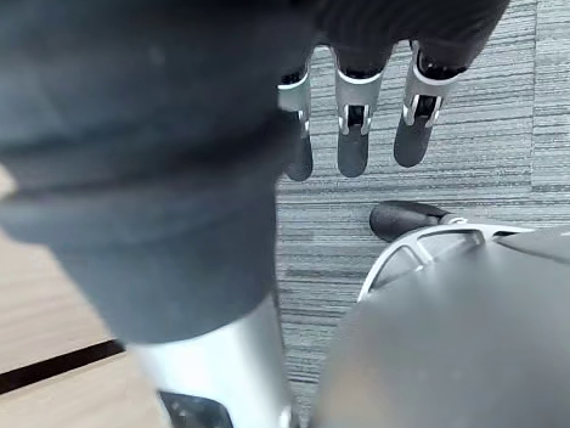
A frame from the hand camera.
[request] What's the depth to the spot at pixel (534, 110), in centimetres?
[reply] approx. 53.0 cm
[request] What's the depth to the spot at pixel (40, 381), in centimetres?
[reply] approx. 43.5 cm
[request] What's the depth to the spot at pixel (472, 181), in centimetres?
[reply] approx. 55.3 cm
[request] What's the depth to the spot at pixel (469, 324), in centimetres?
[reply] approx. 9.2 cm
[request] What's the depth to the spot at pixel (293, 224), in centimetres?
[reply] approx. 66.0 cm
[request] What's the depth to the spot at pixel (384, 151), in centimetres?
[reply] approx. 60.7 cm
